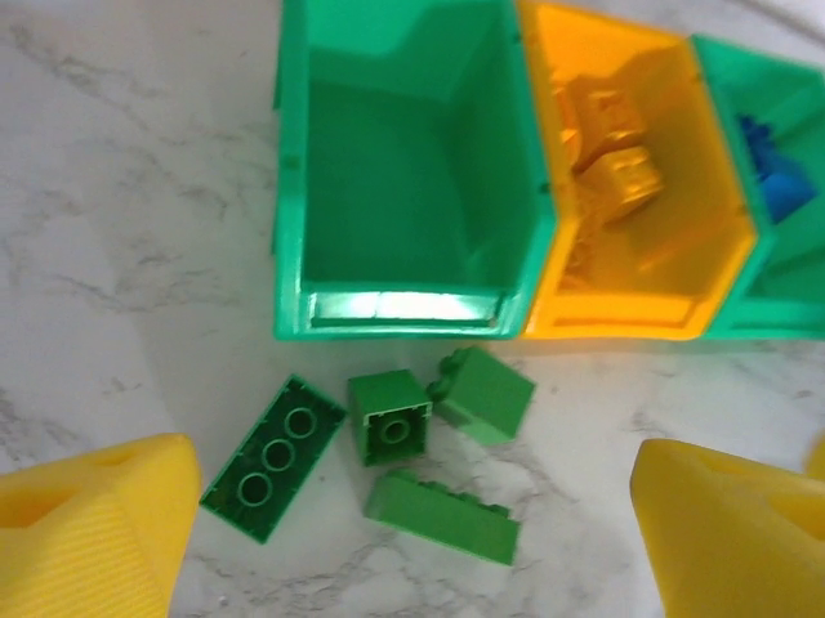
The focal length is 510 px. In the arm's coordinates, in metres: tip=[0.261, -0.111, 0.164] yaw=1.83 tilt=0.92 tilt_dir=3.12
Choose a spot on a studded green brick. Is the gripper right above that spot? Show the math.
Studded green brick: pixel (391, 408)
Going straight down, the gripper lands at: (309, 479)
Gap right in the picture: about 0.032 m
Gap up in the picture: about 0.031 m
Picture right, in the arm's axes = (cos(yaw), sin(yaw)) = (cos(1.83), sin(1.83)) = (-0.256, 0.967)
Picture up, in the arm's axes = (-sin(yaw), cos(yaw)) = (-0.967, -0.256)
Move = gap right * picture right + gap up * picture up = 0.032 * (-0.256, 0.967) + 0.031 * (-0.967, -0.256) = (-0.038, 0.023) m
Goal = tip + move = (0.261, -0.111) + (-0.038, 0.023) = (0.223, -0.088) m
Length of the move = sqrt((-0.038)^2 + 0.023^2) = 0.044 m
Lined up (within 0.02 m)? 0.044 >= 0.02, so no
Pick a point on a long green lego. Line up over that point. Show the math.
Long green lego: pixel (262, 477)
Going straight down, the gripper lands at: (309, 479)
Gap right in the picture: about -0.019 m
Gap up in the picture: about 0.001 m
Picture right, in the arm's axes = (cos(yaw), sin(yaw)) = (cos(1.83), sin(1.83)) = (-0.256, 0.967)
Picture up, in the arm's axes = (-sin(yaw), cos(yaw)) = (-0.967, -0.256)
Move = gap right * picture right + gap up * picture up = -0.019 * (-0.256, 0.967) + 0.001 * (-0.967, -0.256) = (0.004, -0.019) m
Goal = tip + move = (0.261, -0.111) + (0.004, -0.019) = (0.265, -0.130) m
Length of the move = sqrt(0.004^2 + (-0.019)^2) = 0.019 m
Lined up already (within 0.02 m)? 0.019 < 0.02, so yes
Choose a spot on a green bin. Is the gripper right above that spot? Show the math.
Green bin: pixel (417, 219)
Going straight down, the gripper lands at: (309, 479)
Gap right in the picture: about 0.052 m
Gap up in the picture: about 0.146 m
Picture right, in the arm's axes = (cos(yaw), sin(yaw)) = (cos(1.83), sin(1.83)) = (-0.256, 0.967)
Picture up, in the arm's axes = (-sin(yaw), cos(yaw)) = (-0.967, -0.256)
Move = gap right * picture right + gap up * picture up = 0.052 * (-0.256, 0.967) + 0.146 * (-0.967, -0.256) = (-0.154, 0.013) m
Goal = tip + move = (0.261, -0.111) + (-0.154, 0.013) = (0.107, -0.098) m
Length of the move = sqrt((-0.154)^2 + 0.013^2) = 0.155 m
Lined up (within 0.02 m)? 0.155 >= 0.02, so no
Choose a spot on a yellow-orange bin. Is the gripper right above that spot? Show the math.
Yellow-orange bin: pixel (654, 241)
Going straight down, the gripper lands at: (309, 479)
Gap right in the picture: about 0.196 m
Gap up in the picture: about 0.143 m
Picture right, in the arm's axes = (cos(yaw), sin(yaw)) = (cos(1.83), sin(1.83)) = (-0.256, 0.967)
Picture up, in the arm's axes = (-sin(yaw), cos(yaw)) = (-0.967, -0.256)
Move = gap right * picture right + gap up * picture up = 0.196 * (-0.256, 0.967) + 0.143 * (-0.967, -0.256) = (-0.188, 0.153) m
Goal = tip + move = (0.261, -0.111) + (-0.188, 0.153) = (0.073, 0.042) m
Length of the move = sqrt((-0.188)^2 + 0.153^2) = 0.242 m
Lined up (within 0.02 m)? 0.242 >= 0.02, so no
